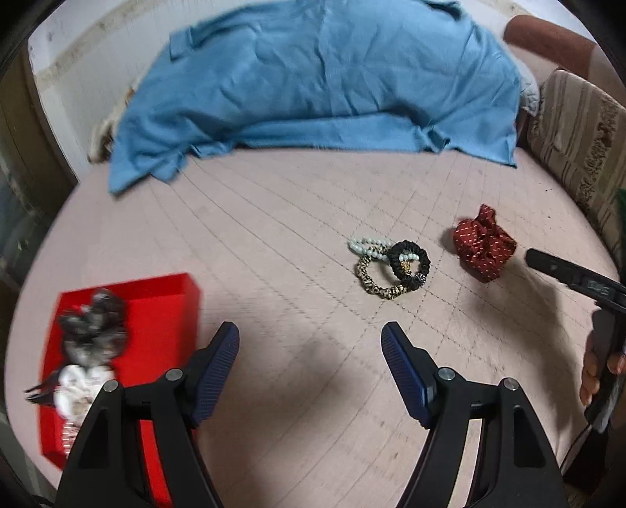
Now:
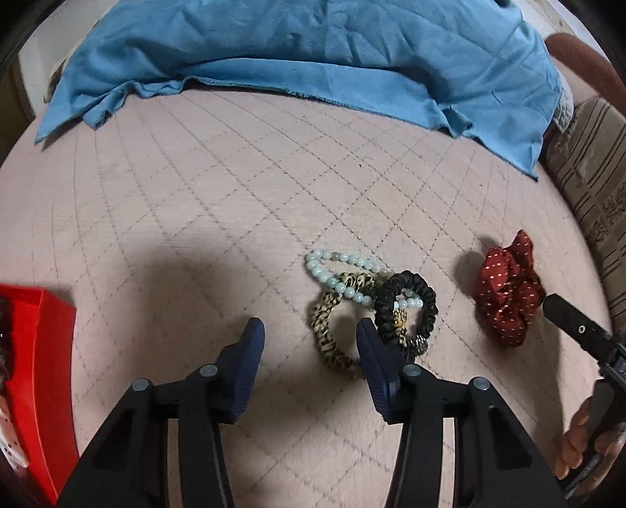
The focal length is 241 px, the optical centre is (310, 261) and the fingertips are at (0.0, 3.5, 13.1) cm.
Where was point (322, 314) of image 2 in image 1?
[362, 266]
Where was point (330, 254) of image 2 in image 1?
[361, 240]
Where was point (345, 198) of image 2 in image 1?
[364, 210]
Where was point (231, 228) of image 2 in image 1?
[302, 234]
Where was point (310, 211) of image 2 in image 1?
[346, 220]
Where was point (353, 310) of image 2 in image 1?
[379, 266]
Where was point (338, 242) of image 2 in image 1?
[364, 234]
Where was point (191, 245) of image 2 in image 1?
[282, 245]
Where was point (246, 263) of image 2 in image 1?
[316, 250]
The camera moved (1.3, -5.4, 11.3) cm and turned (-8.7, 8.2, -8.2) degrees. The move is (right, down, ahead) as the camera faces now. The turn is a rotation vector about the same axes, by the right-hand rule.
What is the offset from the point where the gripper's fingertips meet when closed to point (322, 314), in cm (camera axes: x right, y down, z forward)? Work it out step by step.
In image 1: (362, 266)
Lens distortion: small
Without the rotation = (362, 266) rotated by (8.7, -8.2, 8.2) degrees = (328, 234)
Parallax in y = 234 - 314 = -80 px
Pixels from centre = 234 - 261 = -27 px
Depth = (focal length × move down - pixels from centre × move ahead) / parallax = (241 × (-5.4) - (-27) × 11.3) / (-80) = (-1301.4 - (-305.1)) / (-80) = -996.3 / (-80) = 12.5 cm
Right of the camera = (x - centre x) × depth / focal length = (322 - 310) × 12.5 / 241 = 0.6 cm
Down from the camera = (y - centre y) × depth / focal length = (314 - 261) × 12.5 / 241 = 2.7 cm
Offset = (right, down, depth) - fingertips = (0.6, 2.7, 12.5) - (0.0, 3.5, 13.1) = (0.6, -0.8, -0.6) cm
Between the fingers? yes
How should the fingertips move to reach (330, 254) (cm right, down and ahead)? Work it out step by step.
In image 1: (361, 240)
Lens distortion: small
Without the rotation = (361, 240) rotated by (8.7, -8.2, 8.2) degrees = (332, 208)
Parallax in y = 208 - 254 = -46 px
Pixels from centre = 208 - 261 = -53 px
Depth = (focal length × move down - pixels from centre × move ahead) / parallax = (241 × (-5.4) - (-53) × 11.3) / (-46) = (-1301.4 - (-598.9)) / (-46) = -702.5 / (-46) = 15.3 cm
Right of the camera = (x - centre x) × depth / focal length = (330 - 310) × 15.3 / 241 = 1.3 cm
Down from the camera = (y - centre y) × depth / focal length = (254 - 261) × 15.3 / 241 = -0.4 cm
Offset = (right, down, depth) - fingertips = (1.3, -0.4, 15.3) - (0.0, 3.5, 13.1) = (1.3, -3.9, 2.2) cm
Between the fingers? no
